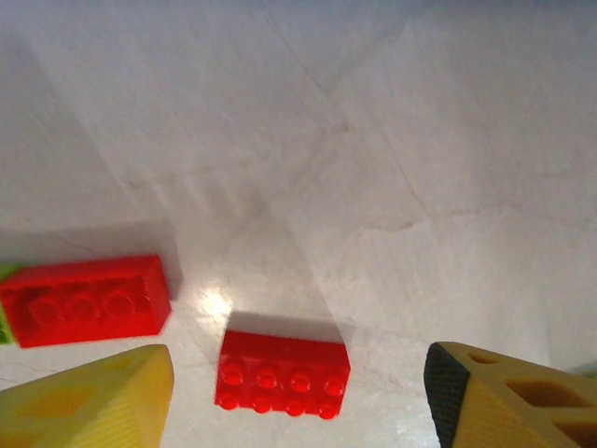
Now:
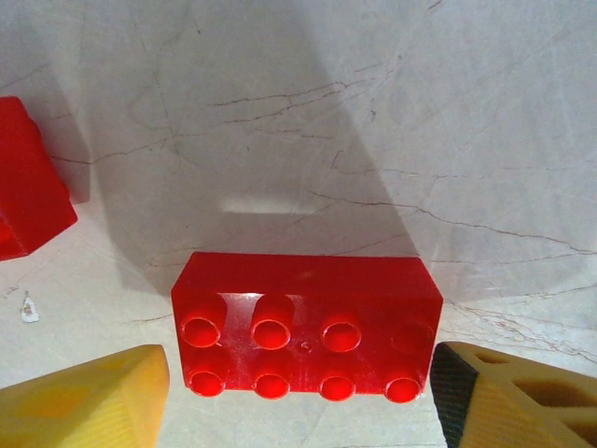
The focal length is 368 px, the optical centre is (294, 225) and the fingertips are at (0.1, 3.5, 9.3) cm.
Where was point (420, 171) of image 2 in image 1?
[349, 301]
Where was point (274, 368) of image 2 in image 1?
[264, 397]
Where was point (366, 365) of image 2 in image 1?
[311, 399]
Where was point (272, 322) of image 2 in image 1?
[268, 375]
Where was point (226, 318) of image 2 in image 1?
[245, 370]
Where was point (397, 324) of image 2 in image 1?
[331, 379]
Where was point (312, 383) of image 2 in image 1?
[283, 406]
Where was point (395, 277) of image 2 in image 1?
[331, 355]
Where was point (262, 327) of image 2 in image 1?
[263, 376]
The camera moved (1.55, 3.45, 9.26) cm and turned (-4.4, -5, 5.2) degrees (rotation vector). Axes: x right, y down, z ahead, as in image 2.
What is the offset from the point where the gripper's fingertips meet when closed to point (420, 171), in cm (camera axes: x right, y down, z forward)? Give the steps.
Match in image 1: (349, 301)
Lens distortion: small
With the camera's turn undone = (349, 301) rotated by (4.4, 5, -5.2) degrees = (387, 266)
Shift in y = 266 - 171 = 95 px
Pixels from centre = 266 - 225 = 41 px
Depth = (focal length * move down - pixels from centre * move ahead) / shift = (368 * 3.45 - 41 * 9.26) / 95 = (1269.6 - 379.66) / 95 = 889.94 / 95 = 9.4 cm
Right of the camera = (x - centre x) * depth / focal length = (420 - 294) * 9.4 / 368 = 3.2 cm
Down from the camera = (y - centre y) * depth / focal length = (171 - 225) * 9.4 / 368 = -1.4 cm
From the fingertips = (right, down, depth) - fingertips = (3.2, -1.4, 9.4) - (0.1, 3.5, 9.3) = (3.1, -4.9, 0.1) cm
Would the fingertips close on that exact spot? no
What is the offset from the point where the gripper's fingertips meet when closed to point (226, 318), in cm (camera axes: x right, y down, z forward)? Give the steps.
Match in image 1: (245, 370)
Lens distortion: small
With the camera's turn undone = (245, 370) rotated by (4.4, 5, -5.2) degrees = (290, 340)
Shift in x = 290 - 226 = 64 px
Pixels from centre = 290 - 294 = -4 px
Depth = (focal length * move right - pixels from centre * move ahead) / shift = (368 * 1.55 - (-4) * 9.26) / 64 = (570.4 - (-37.04)) / 64 = 607.44 / 64 = 9.5 cm
Right of the camera = (x - centre x) * depth / focal length = (226 - 294) * 9.5 / 368 = -1.8 cm
Down from the camera = (y - centre y) * depth / focal length = (318 - 225) * 9.5 / 368 = 2.4 cm
From the fingertips = (right, down, depth) - fingertips = (-1.8, 2.4, 9.5) - (0.1, 3.5, 9.3) = (-1.9, -1.1, 0.2) cm
Would the fingertips close on that exact spot? maybe
